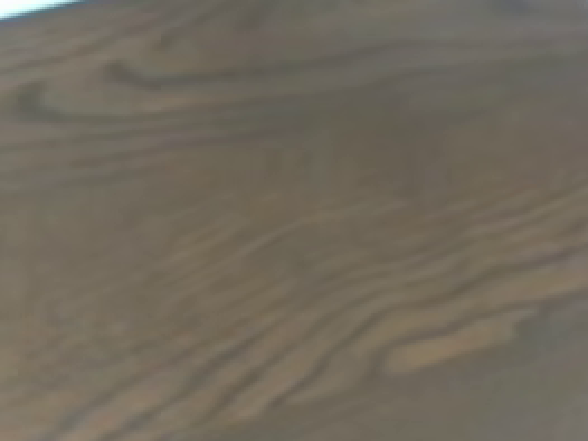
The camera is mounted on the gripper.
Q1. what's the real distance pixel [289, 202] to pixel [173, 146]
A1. 3.8 in

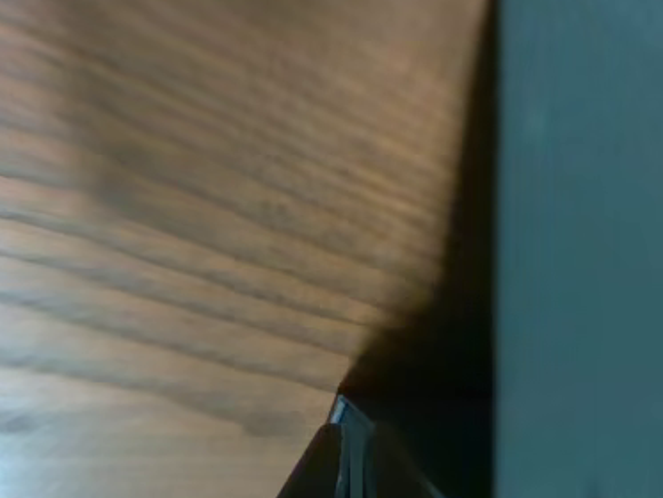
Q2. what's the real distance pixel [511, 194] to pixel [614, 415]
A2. 3.0 in

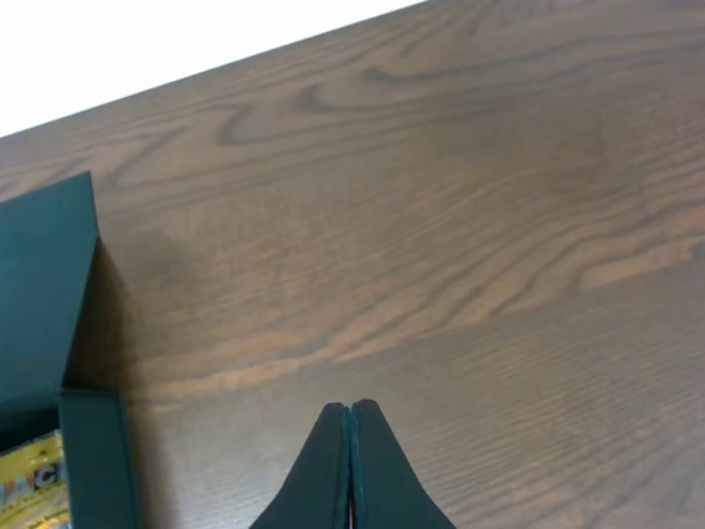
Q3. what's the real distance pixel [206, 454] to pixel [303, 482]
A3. 15.3 in

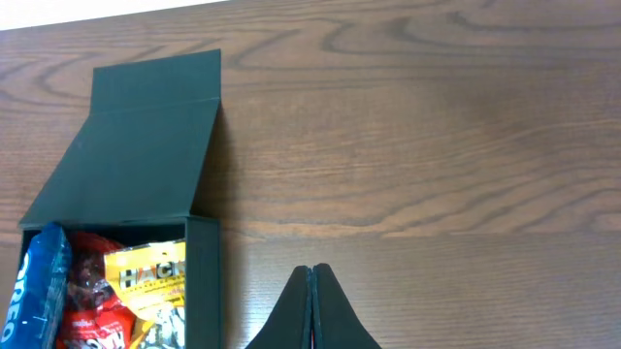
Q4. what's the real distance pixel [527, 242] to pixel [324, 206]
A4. 9.0 in

